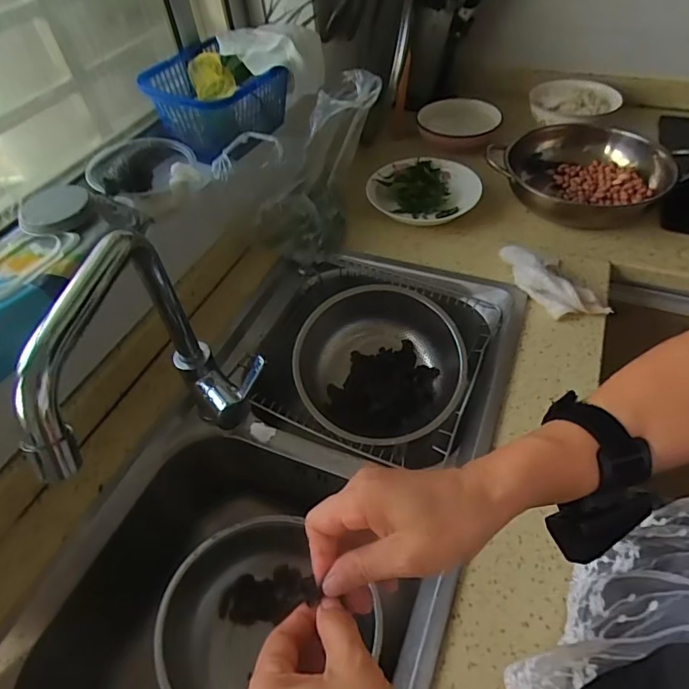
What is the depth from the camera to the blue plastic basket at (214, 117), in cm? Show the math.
Edge pixels: (166, 131), (284, 68)
Physical size parallel to the image plane: about 20.5 cm
Size in the image = sqrt((284 - 166)^2 + (131 - 68)^2) = 134 px
Focal length: about 480 px
Depth = focal length * physical size / size in the image = 480 * 20.5 / 134 = 73.4 cm
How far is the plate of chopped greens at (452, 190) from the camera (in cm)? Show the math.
Edge pixels: (365, 191), (482, 191)
Physical size parallel to the image plane: about 21.2 cm
Size in the image = 482 - 365 = 117 px
Depth = focal length * physical size / size in the image = 480 * 21.2 / 117 = 87.0 cm
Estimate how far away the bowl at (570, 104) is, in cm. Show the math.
Edge pixels: (529, 104), (621, 95)
Physical size parallel to the image plane: about 19.5 cm
Size in the image = sqrt((621 - 529)^2 + (104 - 95)^2) = 92 px
Depth = focal length * physical size / size in the image = 480 * 19.5 / 92 = 101.7 cm
